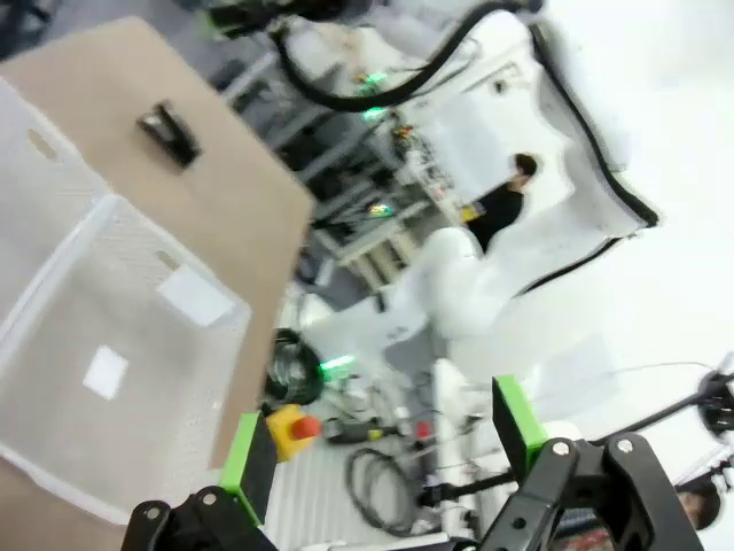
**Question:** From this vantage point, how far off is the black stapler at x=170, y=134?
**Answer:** Approximately 57.6 centimeters

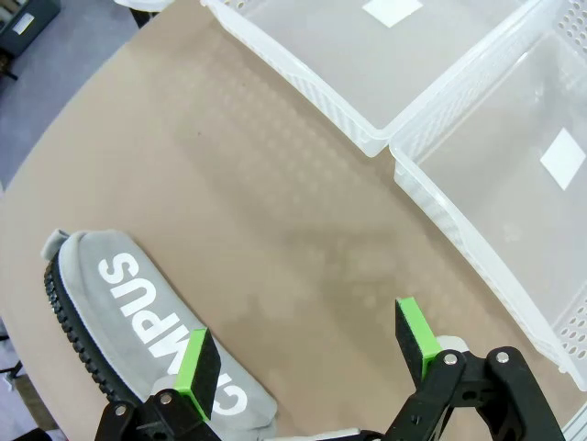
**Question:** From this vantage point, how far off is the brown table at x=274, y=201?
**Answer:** Approximately 25.4 centimeters

